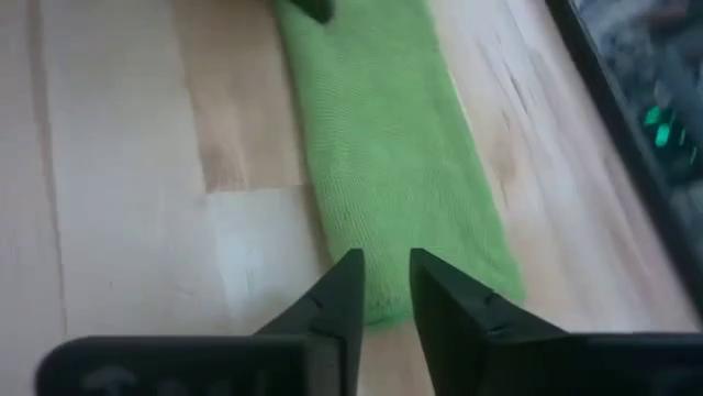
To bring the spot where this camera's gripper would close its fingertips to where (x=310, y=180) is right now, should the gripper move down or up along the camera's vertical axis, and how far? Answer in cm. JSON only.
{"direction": "up", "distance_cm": 2.7}

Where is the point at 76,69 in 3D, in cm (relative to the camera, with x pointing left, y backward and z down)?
(9.8, -12.4, -4.6)

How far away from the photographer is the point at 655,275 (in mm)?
303

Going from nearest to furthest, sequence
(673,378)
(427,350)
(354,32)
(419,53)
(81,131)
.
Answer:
(673,378) → (427,350) → (81,131) → (354,32) → (419,53)

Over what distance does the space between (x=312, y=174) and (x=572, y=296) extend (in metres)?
0.192

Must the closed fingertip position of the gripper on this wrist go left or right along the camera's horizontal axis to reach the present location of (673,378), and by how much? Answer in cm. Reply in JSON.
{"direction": "right", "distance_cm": 2.1}

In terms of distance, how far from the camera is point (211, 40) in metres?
0.157

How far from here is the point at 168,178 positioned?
12.7cm

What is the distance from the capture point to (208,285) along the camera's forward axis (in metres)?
0.122

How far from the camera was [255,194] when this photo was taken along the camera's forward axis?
14.3 centimetres

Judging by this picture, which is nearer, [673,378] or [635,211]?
[673,378]

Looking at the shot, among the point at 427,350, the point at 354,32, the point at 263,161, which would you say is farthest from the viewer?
the point at 354,32

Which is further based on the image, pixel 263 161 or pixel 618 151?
pixel 618 151

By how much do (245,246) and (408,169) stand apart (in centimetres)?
9.5

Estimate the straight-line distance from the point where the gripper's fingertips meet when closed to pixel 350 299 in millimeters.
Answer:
36

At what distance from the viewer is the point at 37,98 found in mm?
115

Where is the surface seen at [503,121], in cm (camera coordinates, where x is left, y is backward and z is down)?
(-11.1, -26.3, -5.8)

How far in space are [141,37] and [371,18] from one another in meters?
0.130

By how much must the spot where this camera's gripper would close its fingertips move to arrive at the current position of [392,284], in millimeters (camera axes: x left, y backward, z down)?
(-7, -49, 19)

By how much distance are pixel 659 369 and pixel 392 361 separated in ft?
0.409

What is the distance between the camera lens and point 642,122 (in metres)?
0.367

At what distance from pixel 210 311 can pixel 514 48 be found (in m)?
0.325

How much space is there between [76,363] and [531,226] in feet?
0.807

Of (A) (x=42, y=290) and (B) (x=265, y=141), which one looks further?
(B) (x=265, y=141)

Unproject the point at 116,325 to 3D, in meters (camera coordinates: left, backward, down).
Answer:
(0.071, -0.105, 0.037)

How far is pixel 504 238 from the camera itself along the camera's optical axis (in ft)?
0.695

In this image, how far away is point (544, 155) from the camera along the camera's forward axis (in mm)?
276
